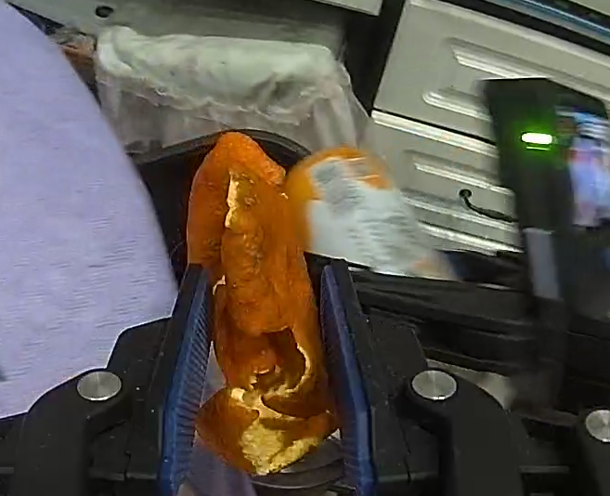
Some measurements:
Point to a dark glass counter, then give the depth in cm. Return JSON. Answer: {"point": null, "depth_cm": null}
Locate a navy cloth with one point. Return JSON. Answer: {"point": null}
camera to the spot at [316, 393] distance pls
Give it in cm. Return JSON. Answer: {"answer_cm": 11.0}
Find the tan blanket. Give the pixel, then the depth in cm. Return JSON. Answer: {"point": null, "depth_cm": null}
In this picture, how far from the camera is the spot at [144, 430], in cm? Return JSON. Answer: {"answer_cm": 7.7}
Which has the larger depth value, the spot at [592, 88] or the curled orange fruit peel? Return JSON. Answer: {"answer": "spot at [592, 88]"}
